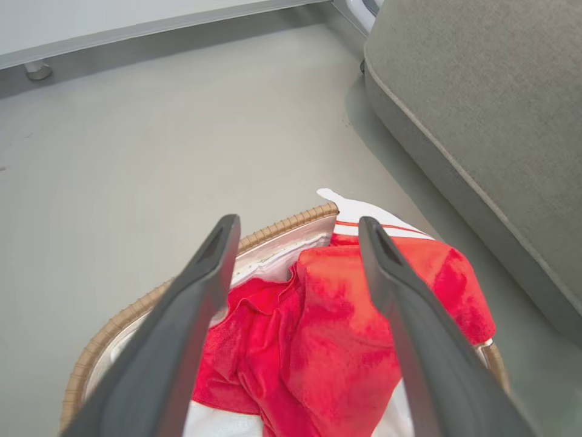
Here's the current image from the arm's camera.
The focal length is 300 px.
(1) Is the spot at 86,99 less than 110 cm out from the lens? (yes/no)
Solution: yes
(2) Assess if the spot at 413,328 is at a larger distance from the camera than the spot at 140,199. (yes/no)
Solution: no
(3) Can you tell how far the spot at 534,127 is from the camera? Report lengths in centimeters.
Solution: 26.8 cm
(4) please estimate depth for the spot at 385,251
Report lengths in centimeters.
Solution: 8.9 cm
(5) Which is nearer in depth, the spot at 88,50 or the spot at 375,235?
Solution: the spot at 375,235
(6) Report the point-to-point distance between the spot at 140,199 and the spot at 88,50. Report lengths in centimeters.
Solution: 32.0 cm
